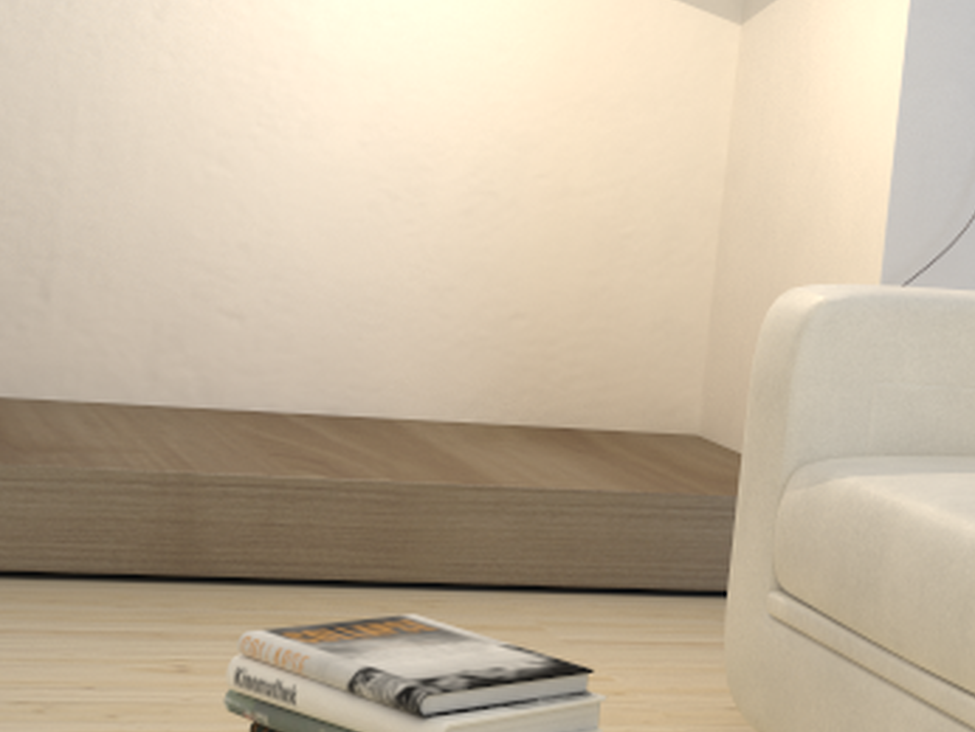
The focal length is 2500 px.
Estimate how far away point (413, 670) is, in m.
2.631
